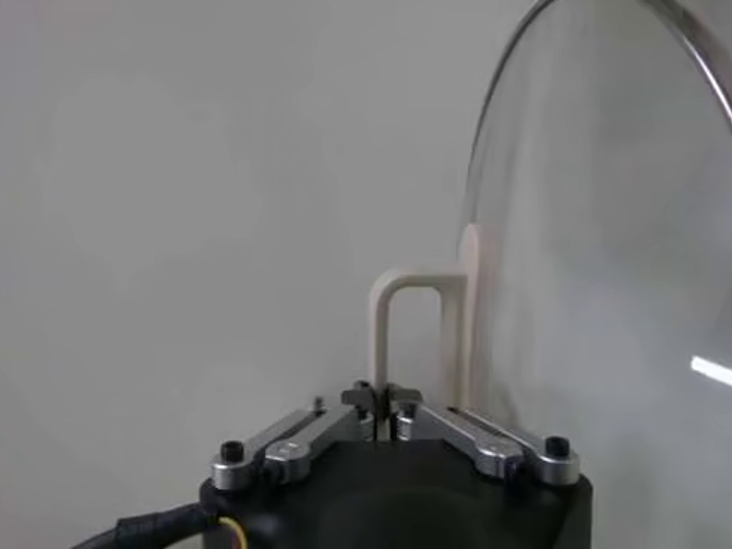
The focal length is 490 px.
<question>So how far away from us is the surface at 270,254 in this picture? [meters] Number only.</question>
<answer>0.632</answer>
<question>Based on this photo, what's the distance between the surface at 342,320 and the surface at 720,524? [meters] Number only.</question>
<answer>0.477</answer>
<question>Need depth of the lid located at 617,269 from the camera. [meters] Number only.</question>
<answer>0.320</answer>
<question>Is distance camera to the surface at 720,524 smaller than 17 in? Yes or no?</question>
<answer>Yes</answer>
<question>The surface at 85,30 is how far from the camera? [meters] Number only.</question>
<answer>0.579</answer>
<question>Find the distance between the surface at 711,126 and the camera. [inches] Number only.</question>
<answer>9.5</answer>
